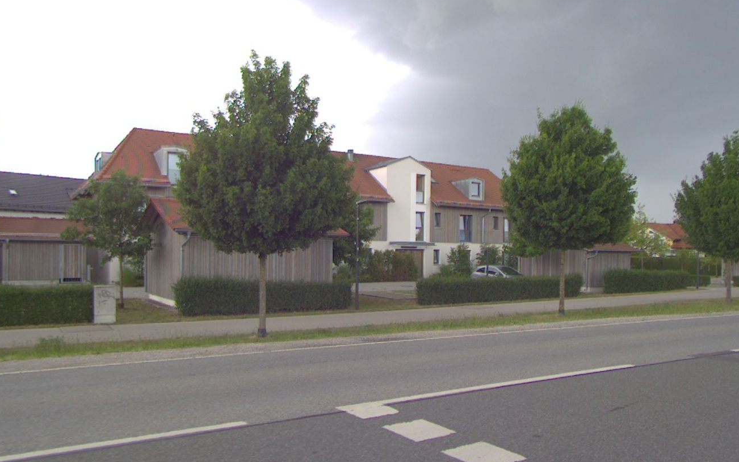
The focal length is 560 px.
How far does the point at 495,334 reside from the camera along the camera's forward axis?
439 inches

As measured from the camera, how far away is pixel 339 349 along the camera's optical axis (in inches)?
352

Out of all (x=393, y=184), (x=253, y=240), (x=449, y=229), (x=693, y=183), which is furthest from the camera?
(x=449, y=229)

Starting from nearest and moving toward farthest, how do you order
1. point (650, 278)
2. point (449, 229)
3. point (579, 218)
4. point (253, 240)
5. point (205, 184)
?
1. point (205, 184)
2. point (253, 240)
3. point (579, 218)
4. point (650, 278)
5. point (449, 229)

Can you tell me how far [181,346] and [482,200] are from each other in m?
41.4

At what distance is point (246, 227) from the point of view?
13.0 metres

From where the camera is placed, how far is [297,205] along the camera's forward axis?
12618mm

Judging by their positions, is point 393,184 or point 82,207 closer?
point 82,207

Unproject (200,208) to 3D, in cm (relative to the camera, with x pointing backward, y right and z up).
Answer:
(-1270, -392, 50)

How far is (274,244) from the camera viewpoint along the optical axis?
13.5 m

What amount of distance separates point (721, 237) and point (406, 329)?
842 inches

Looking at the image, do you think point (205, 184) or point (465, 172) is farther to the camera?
point (465, 172)

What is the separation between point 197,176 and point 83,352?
4.79 meters

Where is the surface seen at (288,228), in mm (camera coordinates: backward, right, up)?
(-13186, -1931, 51)

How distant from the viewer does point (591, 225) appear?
19227 mm

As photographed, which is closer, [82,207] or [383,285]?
[82,207]

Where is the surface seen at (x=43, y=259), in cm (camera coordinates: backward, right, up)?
(-2960, -1817, -148)

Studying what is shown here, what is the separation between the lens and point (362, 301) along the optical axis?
25324mm

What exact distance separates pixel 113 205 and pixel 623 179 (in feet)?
60.3

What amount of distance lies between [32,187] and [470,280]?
50588mm

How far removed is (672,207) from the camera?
2898 centimetres

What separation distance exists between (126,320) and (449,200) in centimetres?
3363

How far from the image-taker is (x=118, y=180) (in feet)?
69.4
